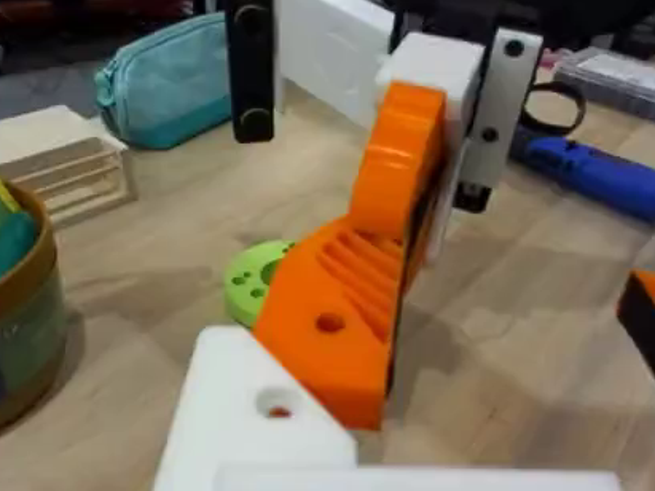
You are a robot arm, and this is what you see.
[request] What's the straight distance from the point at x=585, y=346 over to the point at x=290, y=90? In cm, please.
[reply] 49.4
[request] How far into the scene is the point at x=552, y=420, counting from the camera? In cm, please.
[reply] 35.0
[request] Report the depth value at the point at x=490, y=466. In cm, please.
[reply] 32.3
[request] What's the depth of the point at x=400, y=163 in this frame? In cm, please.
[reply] 16.7
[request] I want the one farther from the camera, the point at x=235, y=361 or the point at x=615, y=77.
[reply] point at x=615, y=77
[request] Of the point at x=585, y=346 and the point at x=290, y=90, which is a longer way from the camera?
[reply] point at x=290, y=90
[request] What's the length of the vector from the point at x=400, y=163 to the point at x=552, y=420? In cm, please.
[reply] 25.4
